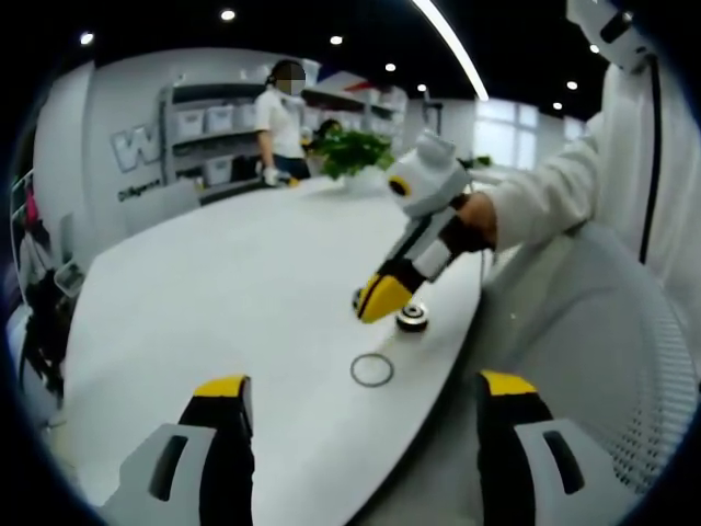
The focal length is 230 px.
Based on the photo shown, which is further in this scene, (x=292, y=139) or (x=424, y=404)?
(x=292, y=139)

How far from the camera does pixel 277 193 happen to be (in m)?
1.06

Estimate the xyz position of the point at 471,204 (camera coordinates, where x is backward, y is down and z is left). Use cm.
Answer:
(-21.4, -6.6, -11.6)

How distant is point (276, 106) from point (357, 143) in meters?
0.90

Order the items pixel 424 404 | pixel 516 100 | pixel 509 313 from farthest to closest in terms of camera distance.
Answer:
pixel 516 100 → pixel 509 313 → pixel 424 404

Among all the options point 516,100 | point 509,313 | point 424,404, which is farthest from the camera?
point 516,100

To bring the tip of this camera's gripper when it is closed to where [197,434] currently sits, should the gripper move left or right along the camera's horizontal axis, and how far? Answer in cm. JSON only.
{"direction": "left", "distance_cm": 5.9}

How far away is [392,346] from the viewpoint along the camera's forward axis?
0.853 feet

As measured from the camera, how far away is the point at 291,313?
0.31 metres

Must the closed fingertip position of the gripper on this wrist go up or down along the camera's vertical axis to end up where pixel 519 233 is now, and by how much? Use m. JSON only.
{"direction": "up", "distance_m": 0.098}

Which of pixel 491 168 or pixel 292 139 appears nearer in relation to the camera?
pixel 292 139

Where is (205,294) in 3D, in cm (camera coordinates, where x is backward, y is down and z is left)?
(-33.9, 4.4, 26.5)

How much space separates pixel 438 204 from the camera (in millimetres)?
208

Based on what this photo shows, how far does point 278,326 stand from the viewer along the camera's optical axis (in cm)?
28.7

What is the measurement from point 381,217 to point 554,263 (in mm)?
524

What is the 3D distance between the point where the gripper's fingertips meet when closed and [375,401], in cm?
10.8

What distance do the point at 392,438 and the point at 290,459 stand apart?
0.09 metres

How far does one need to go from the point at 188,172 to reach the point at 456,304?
9.114ft

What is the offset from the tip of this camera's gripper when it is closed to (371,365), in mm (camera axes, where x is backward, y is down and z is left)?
(-122, 46, -10)

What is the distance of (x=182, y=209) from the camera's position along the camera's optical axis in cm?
94.6

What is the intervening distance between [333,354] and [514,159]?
17.452 feet

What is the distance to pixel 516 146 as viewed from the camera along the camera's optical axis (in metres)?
3.55

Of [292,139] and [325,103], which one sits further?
[325,103]

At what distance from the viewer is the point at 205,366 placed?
0.21 metres

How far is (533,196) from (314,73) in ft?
10.41

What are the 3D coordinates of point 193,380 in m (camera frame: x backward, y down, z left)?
(-0.194, 0.128, 0.189)

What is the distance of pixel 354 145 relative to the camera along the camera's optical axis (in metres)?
0.83
